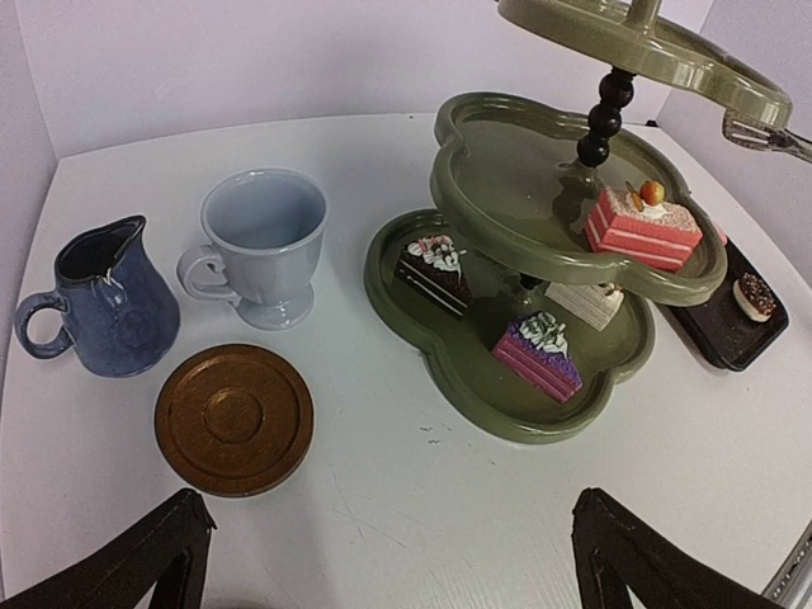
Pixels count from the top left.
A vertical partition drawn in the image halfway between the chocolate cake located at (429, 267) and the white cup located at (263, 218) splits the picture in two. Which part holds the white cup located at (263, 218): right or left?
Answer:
Left
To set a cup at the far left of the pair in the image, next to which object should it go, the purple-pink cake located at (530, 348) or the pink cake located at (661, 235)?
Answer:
The purple-pink cake
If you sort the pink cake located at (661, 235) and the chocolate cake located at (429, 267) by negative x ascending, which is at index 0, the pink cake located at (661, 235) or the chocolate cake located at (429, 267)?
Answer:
The pink cake
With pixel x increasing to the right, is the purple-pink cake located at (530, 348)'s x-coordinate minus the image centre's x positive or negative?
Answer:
Positive
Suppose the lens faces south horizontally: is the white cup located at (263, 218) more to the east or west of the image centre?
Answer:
East
